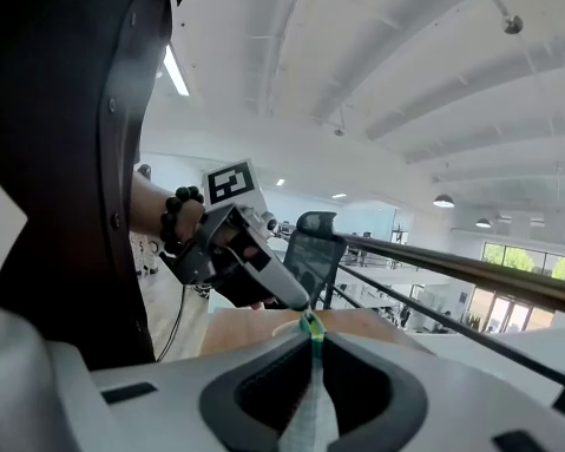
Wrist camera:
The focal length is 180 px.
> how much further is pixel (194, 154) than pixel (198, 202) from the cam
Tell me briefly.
3.97 meters, approximately.
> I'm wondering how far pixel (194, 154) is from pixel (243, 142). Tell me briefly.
The distance is about 1.25 meters.
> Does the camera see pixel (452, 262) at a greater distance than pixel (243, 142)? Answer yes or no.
No.
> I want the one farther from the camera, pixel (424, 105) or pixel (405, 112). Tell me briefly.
Pixel (405, 112).
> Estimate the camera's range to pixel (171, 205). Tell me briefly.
I'd say 0.22 meters.
